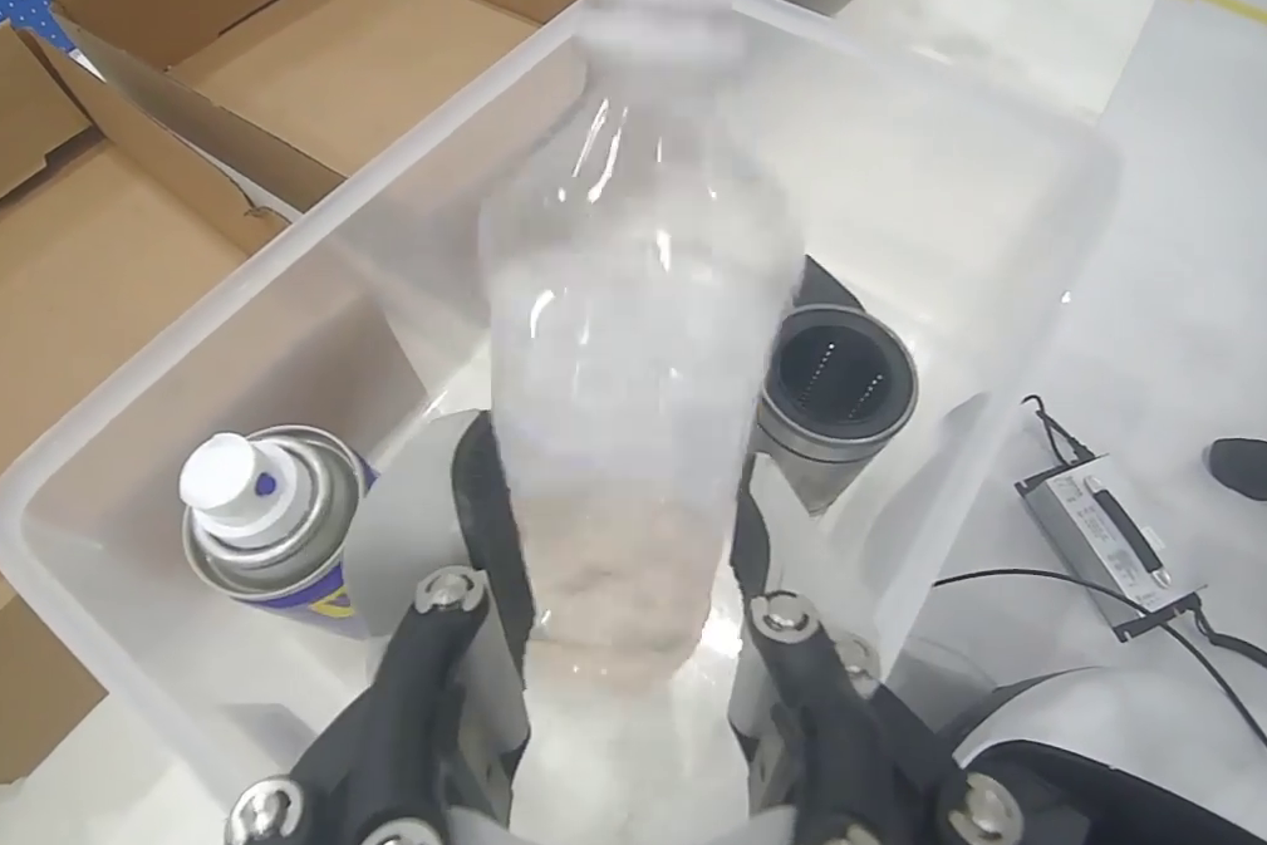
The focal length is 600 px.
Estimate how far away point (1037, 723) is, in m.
0.58
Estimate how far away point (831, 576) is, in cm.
10.4
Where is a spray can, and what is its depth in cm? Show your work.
Pixel: (271, 500)
Edges: (268, 608), (280, 426)
Apparent span = √((280 − 268)² + (608 − 426)²) = 182 px
Actual span ≈ 4.1 cm
Distance from the camera = focal length × actual span ÷ apparent span = 600 × 4.1 ÷ 182 = 13.5 cm
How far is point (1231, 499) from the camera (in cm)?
97.4
